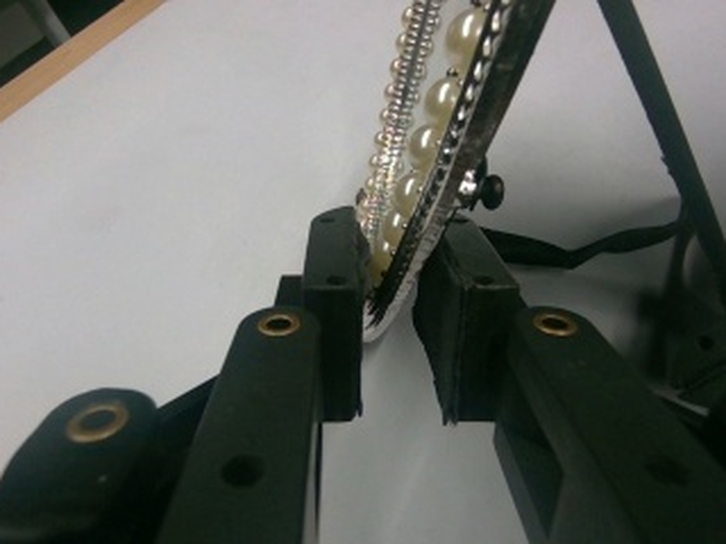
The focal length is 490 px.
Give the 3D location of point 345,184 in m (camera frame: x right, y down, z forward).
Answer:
(-0.007, -0.036, 0.206)

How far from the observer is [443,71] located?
8.3 centimetres

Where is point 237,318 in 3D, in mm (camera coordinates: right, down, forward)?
(-44, 16, 174)

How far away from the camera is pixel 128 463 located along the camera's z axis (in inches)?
2.15

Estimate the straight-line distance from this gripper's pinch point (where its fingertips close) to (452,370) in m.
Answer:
0.032

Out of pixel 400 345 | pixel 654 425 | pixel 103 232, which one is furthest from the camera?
pixel 103 232

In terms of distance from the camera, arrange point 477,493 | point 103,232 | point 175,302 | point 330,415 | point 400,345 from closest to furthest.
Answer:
point 330,415 → point 477,493 → point 400,345 → point 175,302 → point 103,232

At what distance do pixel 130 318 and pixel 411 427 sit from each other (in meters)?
0.113

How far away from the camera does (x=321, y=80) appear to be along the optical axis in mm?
261

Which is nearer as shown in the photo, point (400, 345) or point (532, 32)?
point (532, 32)

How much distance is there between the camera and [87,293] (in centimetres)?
19.4

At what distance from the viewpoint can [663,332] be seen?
143mm

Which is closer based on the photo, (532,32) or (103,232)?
(532,32)

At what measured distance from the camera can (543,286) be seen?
6.26 inches

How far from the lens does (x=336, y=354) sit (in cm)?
8.5

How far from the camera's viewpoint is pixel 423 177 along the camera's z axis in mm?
87

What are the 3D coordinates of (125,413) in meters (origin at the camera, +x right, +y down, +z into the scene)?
(-0.030, 0.018, 0.062)

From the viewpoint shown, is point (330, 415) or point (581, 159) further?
point (581, 159)

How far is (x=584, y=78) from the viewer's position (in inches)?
8.73

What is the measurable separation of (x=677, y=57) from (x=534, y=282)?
142mm

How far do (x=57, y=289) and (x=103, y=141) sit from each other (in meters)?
0.101

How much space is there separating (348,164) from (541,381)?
0.531 ft

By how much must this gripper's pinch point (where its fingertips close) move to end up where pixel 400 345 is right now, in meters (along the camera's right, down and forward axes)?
(0.008, 0.028, 0.048)

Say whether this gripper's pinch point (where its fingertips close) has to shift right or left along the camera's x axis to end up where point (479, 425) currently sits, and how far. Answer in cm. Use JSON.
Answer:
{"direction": "right", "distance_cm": 2.9}

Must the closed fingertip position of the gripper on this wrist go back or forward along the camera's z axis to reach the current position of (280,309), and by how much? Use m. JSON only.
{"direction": "back", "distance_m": 0.027}

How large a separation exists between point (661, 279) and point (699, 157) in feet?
0.201

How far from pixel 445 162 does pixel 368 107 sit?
6.67 inches
